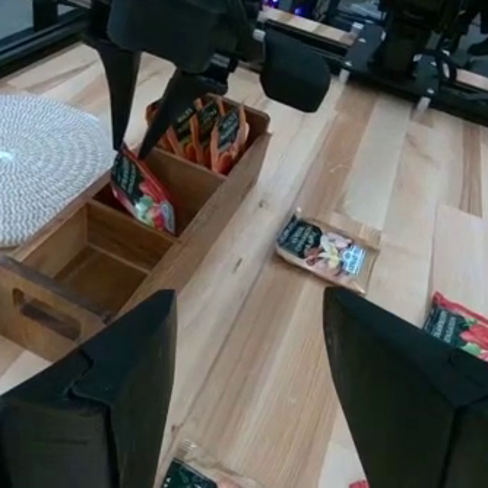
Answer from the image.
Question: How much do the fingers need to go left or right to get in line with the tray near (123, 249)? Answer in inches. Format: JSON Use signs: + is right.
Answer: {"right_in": -2.7}

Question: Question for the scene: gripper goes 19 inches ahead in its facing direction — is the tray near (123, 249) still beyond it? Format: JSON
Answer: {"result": false}

